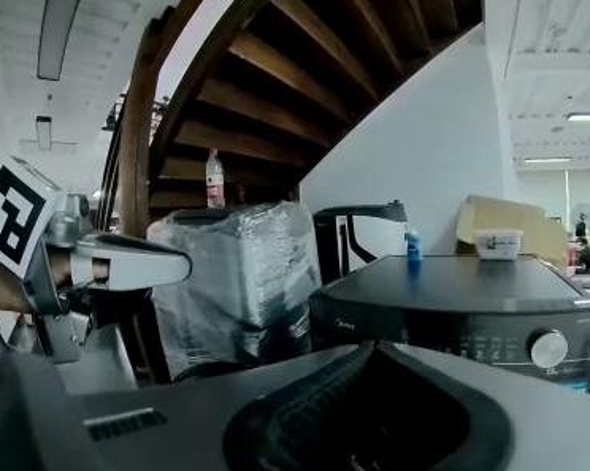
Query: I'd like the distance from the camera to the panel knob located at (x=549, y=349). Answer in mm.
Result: Maybe 215 mm.
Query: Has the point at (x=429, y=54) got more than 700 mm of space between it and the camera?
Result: yep
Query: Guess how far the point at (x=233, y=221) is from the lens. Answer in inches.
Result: About 31.2 in from the camera.
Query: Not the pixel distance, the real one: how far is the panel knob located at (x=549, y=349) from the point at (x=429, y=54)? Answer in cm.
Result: ~205.6 cm
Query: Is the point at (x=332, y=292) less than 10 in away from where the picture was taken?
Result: nope
